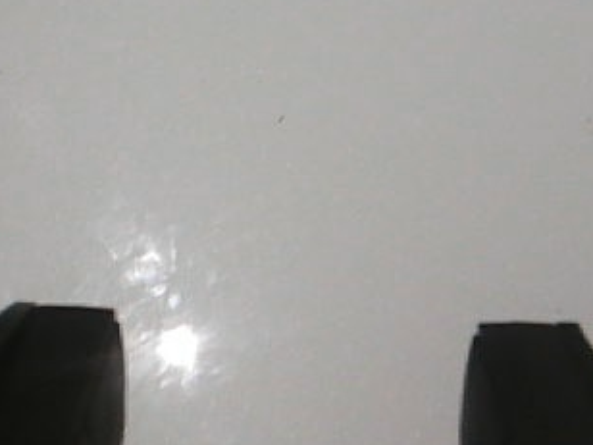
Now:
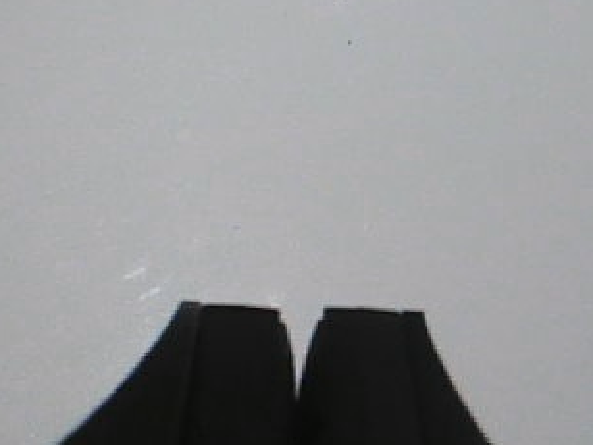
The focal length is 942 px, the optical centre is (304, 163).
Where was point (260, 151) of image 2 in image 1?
[191, 281]
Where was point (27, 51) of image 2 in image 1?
out of view
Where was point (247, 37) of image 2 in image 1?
[166, 123]
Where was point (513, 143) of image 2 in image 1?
[478, 256]
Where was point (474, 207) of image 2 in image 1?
[439, 346]
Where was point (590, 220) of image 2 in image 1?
hidden
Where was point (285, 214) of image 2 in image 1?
[224, 369]
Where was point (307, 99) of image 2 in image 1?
[240, 206]
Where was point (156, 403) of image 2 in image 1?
on the gripper
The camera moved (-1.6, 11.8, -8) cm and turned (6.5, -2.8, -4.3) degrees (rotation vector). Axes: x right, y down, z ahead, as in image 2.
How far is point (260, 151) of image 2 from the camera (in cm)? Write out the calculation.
In image 1: (191, 281)
Lens distortion: small
Corrected for the turn = (191, 281) rotated by (-6.5, 2.8, 4.3) degrees = (223, 383)
Disparity in y = 383 - 151 = 232 px
Pixels from centre = 383 - 163 = 220 px
Depth = (focal length · move down - pixels from centre · move ahead) / disparity = (942 · 11.8 - 220 · (-8)) / 232 = (11115.6 - (-1760)) / 232 = 12875.6 / 232 = 55.5 cm
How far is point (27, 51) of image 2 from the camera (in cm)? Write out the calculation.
In image 1: out of view, so can't triangulate
Depth ≈ 63.8 cm
